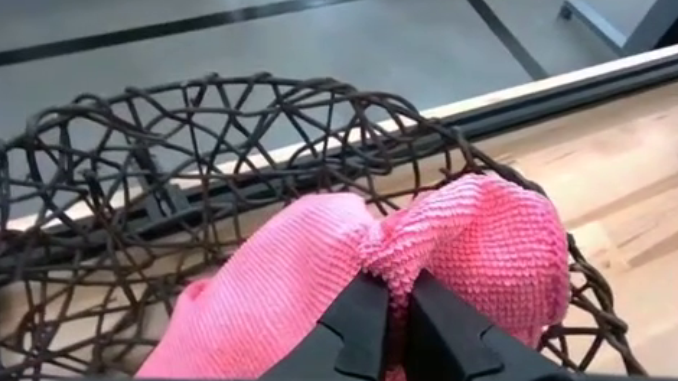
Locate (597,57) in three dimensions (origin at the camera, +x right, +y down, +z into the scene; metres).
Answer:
(1.027, -0.528, 1.829)

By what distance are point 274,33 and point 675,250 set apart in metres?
1.631

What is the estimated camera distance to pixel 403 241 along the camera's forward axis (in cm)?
9.8

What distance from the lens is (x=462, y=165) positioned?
0.369 meters

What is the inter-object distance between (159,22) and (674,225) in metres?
1.799

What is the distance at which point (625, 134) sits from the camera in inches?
15.77

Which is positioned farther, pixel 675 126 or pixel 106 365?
pixel 675 126

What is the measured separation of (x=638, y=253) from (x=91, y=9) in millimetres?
1970

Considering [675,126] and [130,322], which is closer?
[130,322]

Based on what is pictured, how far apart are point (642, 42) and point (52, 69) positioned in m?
2.059

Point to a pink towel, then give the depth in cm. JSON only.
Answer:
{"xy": [466, 238], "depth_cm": 10.7}

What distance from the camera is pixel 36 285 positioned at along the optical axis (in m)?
0.287

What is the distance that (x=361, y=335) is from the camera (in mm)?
69

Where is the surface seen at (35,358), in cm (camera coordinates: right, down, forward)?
(-16.9, 9.4, 25.9)

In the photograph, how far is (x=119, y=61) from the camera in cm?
163.7

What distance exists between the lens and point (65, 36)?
66.32 inches

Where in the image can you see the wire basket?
[176,116]

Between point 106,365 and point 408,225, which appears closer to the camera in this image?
point 408,225

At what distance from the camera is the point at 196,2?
1.836 metres
